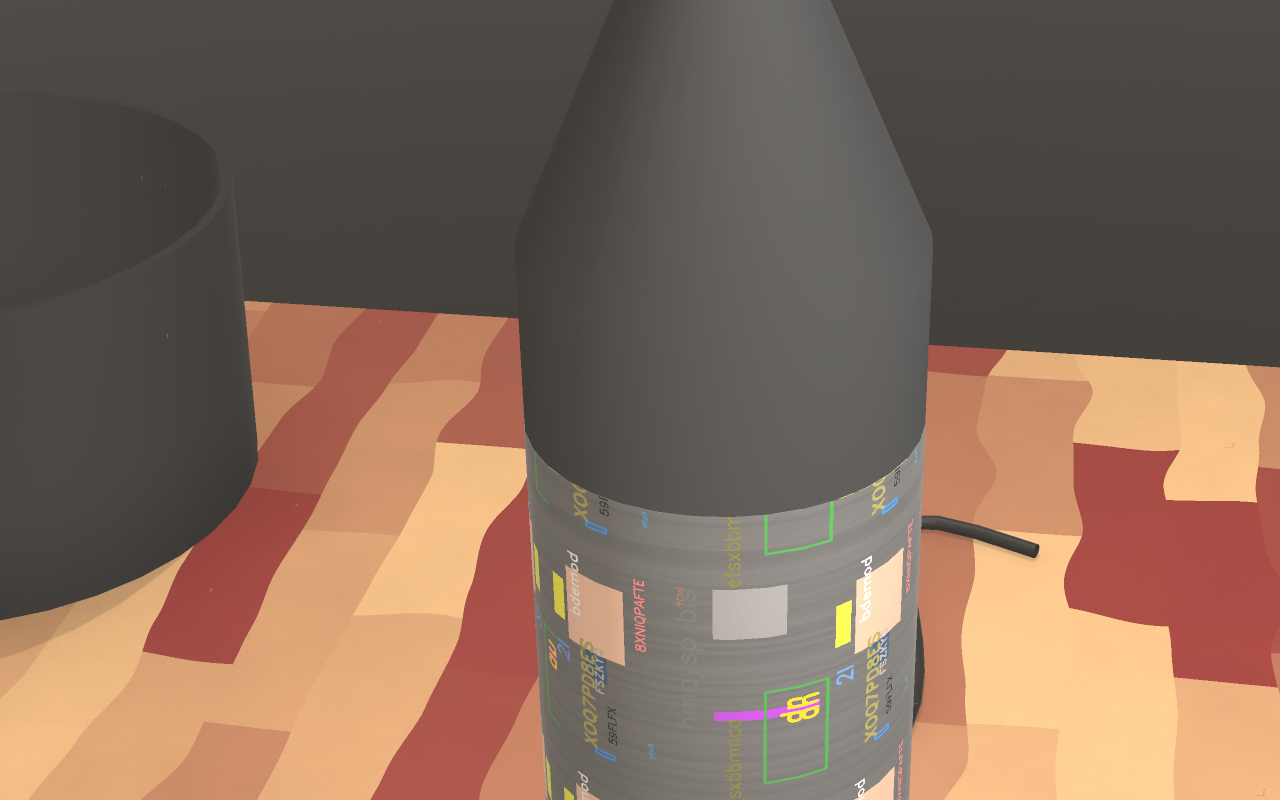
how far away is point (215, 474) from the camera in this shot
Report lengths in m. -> About 0.664 meters.
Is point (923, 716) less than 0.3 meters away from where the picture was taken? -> No.
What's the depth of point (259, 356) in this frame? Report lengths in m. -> About 0.766 meters.
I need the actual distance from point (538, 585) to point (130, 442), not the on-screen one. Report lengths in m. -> About 0.236 meters.
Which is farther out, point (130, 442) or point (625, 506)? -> Point (130, 442).
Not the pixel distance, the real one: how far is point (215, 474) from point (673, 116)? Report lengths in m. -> About 0.331 meters.
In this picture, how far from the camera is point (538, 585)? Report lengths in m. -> About 0.427 meters.
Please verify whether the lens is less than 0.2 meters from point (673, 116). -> No.
